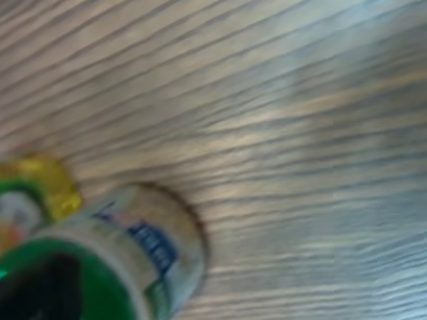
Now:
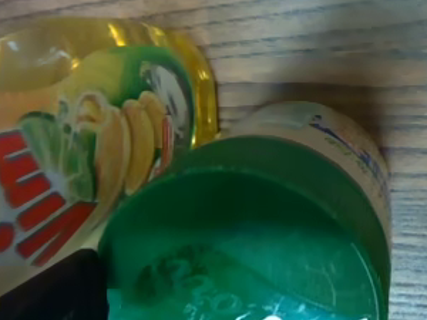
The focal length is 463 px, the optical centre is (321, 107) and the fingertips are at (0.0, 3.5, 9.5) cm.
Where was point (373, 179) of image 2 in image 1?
[136, 249]
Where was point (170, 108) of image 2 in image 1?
[17, 220]
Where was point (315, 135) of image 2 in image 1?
[87, 225]
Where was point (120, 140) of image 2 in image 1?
out of view
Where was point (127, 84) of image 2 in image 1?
out of view
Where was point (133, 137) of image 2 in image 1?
out of view
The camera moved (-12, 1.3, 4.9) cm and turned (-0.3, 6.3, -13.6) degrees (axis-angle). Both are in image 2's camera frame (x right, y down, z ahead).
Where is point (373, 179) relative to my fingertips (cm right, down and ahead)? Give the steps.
Same point in image 1: (136, 249)
Lens distortion: small
Corrected for the turn = (136, 249) rotated by (0.3, -6.3, 13.6) degrees = (44, 198)
Disparity in x = 44 - 373 = -329 px
Pixels from centre = 44 - 321 = -277 px
Depth = (focal length × move right - pixels from centre × move ahead) / disparity = (463 × (-12) - (-277) × 4.9) / (-329) = (-5556 - (-1357.3)) / (-329) = -4198.7 / (-329) = 12.8 cm
Right of the camera = (x - centre x) × depth / focal length = (373 - 321) × 12.8 / 463 = 1.4 cm
Down from the camera = (y - centre y) × depth / focal length = (179 - 107) × 12.8 / 463 = 2.0 cm
Offset = (right, down, depth) - fingertips = (1.4, 2.0, 12.8) - (0.0, 3.5, 9.5) = (1.4, -1.5, 3.3) cm
If I closed now, would that point be between the fingertips? no
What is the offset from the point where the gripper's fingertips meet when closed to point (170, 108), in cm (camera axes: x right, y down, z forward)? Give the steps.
Same point in image 1: (17, 220)
Lens distortion: small
Corrected for the turn = (17, 220) rotated by (0.3, -6.3, 13.6) degrees = (-81, 140)
Disparity in x = -81 - 170 = -251 px
Pixels from centre = -81 - 321 = -402 px
Depth = (focal length × move right - pixels from centre × move ahead) / disparity = (463 × (-12) - (-402) × 4.9) / (-251) = (-5556 - (-1969.8)) / (-251) = -3586.2 / (-251) = 14.3 cm
Right of the camera = (x - centre x) × depth / focal length = (170 - 321) × 14.3 / 463 = -4.7 cm
Down from the camera = (y - centre y) × depth / focal length = (108 - 107) × 14.3 / 463 = 0.0 cm
Offset = (right, down, depth) - fingertips = (-4.7, 0.0, 14.3) - (0.0, 3.5, 9.5) = (-4.7, -3.5, 4.8) cm
If I closed now, would that point be between the fingertips? no
